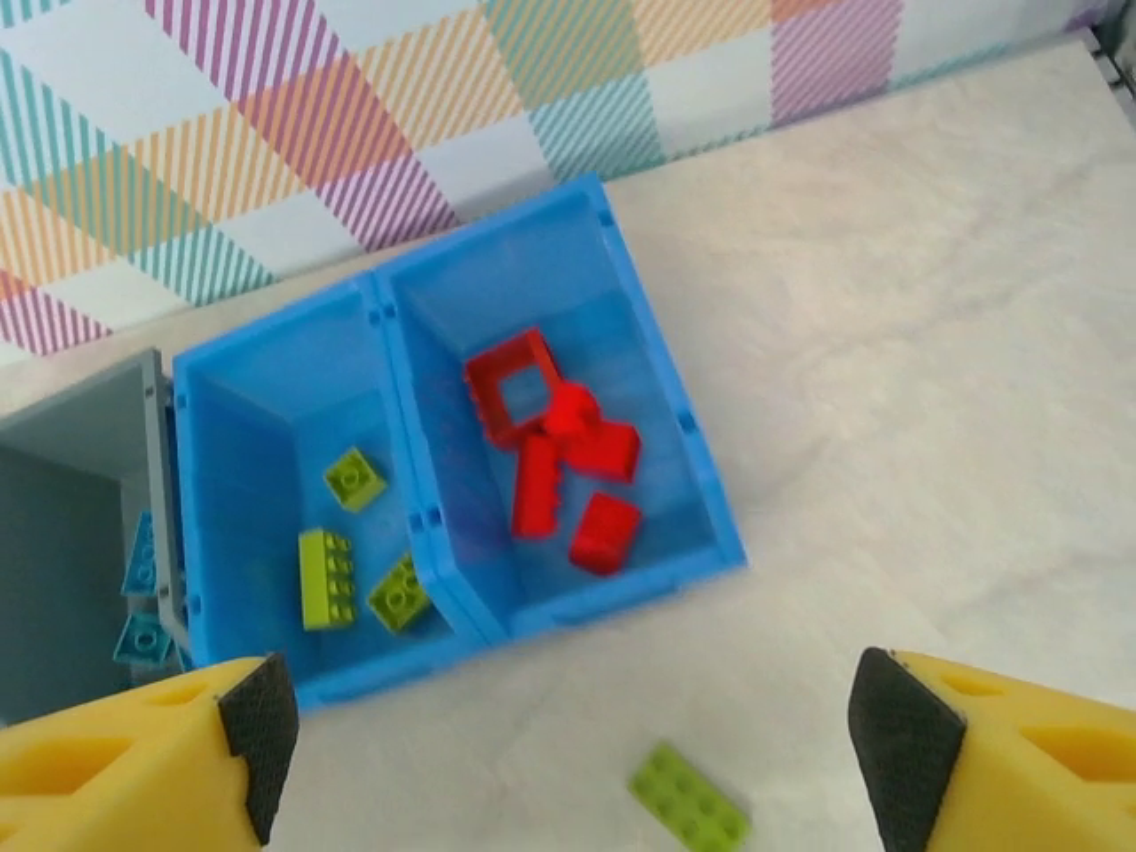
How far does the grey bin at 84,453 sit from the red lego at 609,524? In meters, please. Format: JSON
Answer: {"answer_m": 0.405}
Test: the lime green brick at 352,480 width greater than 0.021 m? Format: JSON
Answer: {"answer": true}
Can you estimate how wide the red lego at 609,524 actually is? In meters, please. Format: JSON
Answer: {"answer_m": 0.033}
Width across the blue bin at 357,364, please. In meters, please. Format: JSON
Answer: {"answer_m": 0.297}
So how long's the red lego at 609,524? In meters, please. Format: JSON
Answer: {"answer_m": 0.049}
